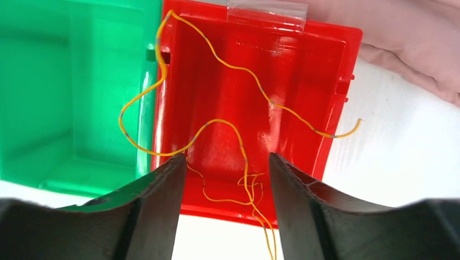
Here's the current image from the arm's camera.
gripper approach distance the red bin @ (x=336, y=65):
42 millimetres
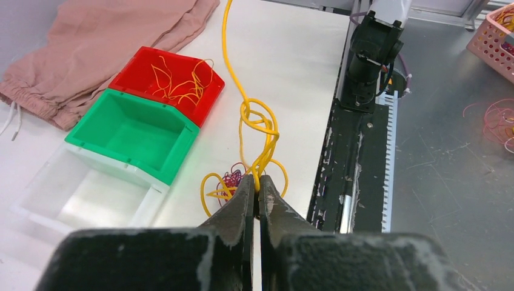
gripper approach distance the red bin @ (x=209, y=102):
315 millimetres
